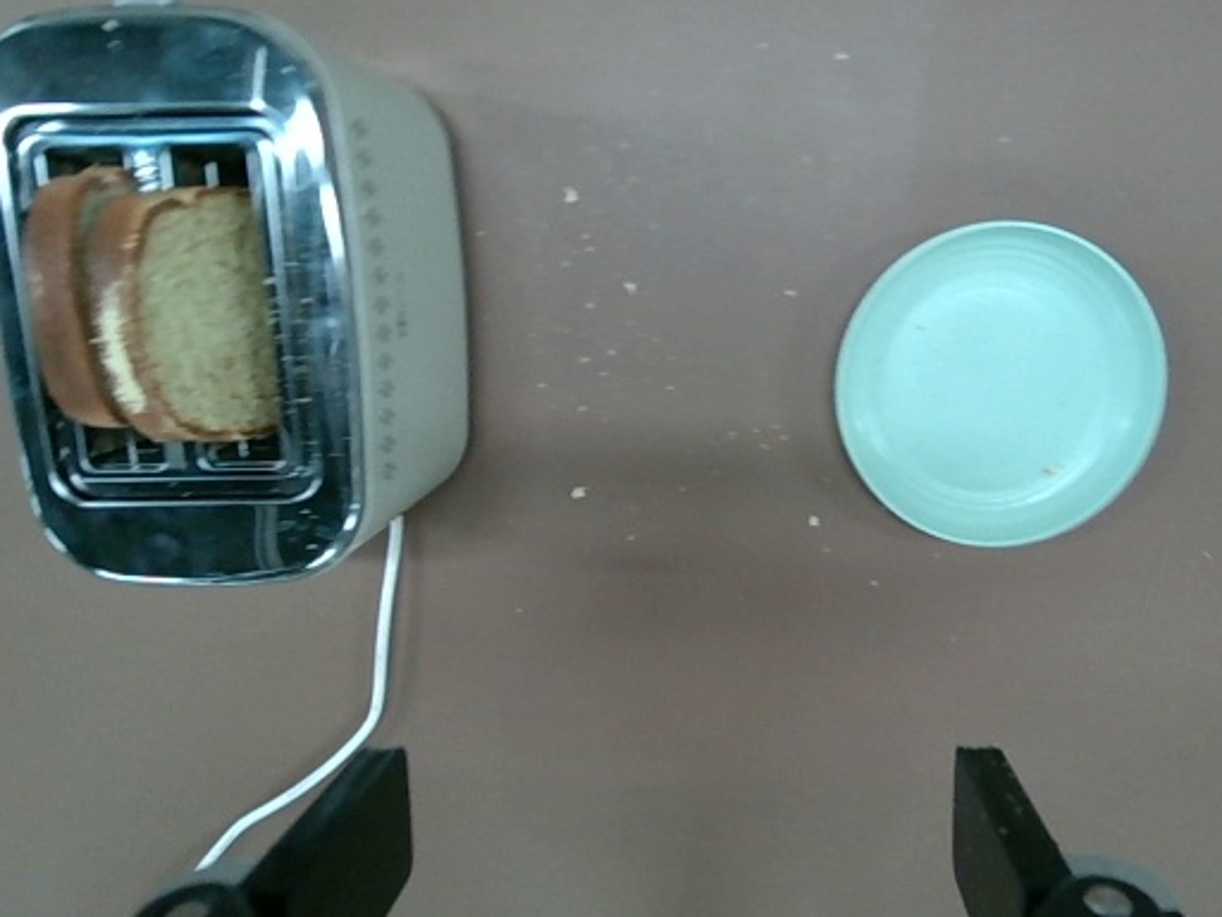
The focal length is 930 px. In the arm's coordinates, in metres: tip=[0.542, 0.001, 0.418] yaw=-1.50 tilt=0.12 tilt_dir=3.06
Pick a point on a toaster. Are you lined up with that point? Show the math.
Toaster: at (153, 84)
Going straight down, the gripper lands at: (738, 379)
Error right in the image ≈ -0.231 m
Error up in the image ≈ 0.155 m
Image right, in the arm's axes = (cos(yaw), sin(yaw)) = (cos(-1.50), sin(-1.50)) = (0.071, -0.997)
Image up, in the arm's axes = (-sin(yaw), cos(yaw)) = (0.997, 0.071)
Move = error right * image right + error up * image up = -0.231 * (0.071, -0.997) + 0.155 * (0.997, 0.071) = (0.138, 0.241) m
New position = tip + move = (0.542, 0.001) + (0.138, 0.241) = (0.680, 0.242) m
Distance to move = sqrt(0.138^2 + 0.241^2) = 0.278 m
Lined up (within 0.02 m)? 0.278 >= 0.02, so no
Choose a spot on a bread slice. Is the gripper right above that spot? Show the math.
Bread slice: at (175, 256)
Going straight down, the gripper lands at: (738, 379)
Error right in the image ≈ -0.217 m
Error up in the image ≈ 0.087 m
Image right, in the arm's axes = (cos(yaw), sin(yaw)) = (cos(-1.50), sin(-1.50)) = (0.071, -0.997)
Image up, in the arm's axes = (-sin(yaw), cos(yaw)) = (0.997, 0.071)
Move = error right * image right + error up * image up = -0.217 * (0.071, -0.997) + 0.087 * (0.997, 0.071) = (0.071, 0.223) m
New position = tip + move = (0.542, 0.001) + (0.071, 0.223) = (0.613, 0.224) m
Distance to move = sqrt(0.071^2 + 0.223^2) = 0.234 m
Lined up (within 0.02 m)? 0.234 >= 0.02, so no
